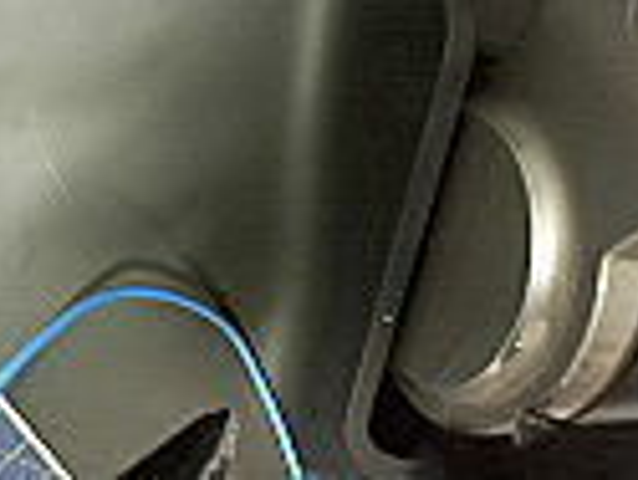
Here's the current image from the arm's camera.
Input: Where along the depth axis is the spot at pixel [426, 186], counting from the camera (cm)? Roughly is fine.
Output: Approx. 15 cm
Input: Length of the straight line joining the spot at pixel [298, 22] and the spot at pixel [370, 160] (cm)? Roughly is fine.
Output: Approx. 6 cm
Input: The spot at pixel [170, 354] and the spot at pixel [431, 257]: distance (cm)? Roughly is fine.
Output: Approx. 11 cm
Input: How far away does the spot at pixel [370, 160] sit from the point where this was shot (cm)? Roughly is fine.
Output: Approx. 16 cm
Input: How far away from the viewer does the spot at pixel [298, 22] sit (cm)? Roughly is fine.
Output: Approx. 16 cm
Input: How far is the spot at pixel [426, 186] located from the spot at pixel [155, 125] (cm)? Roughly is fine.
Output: Approx. 10 cm
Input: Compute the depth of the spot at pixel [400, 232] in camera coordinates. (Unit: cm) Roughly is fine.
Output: Approx. 16 cm
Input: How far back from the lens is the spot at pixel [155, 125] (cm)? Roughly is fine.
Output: Approx. 16 cm
